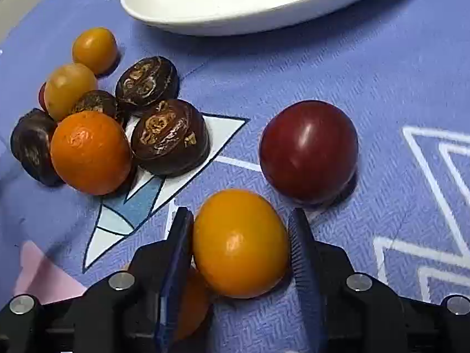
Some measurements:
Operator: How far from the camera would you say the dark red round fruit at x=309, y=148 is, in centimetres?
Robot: 11.2 centimetres
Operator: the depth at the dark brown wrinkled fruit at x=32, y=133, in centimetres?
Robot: 18.3 centimetres
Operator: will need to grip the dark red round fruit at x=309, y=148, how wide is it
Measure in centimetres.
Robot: 3.5 centimetres
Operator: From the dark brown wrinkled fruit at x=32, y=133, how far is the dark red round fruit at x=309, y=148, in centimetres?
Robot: 16.9 centimetres
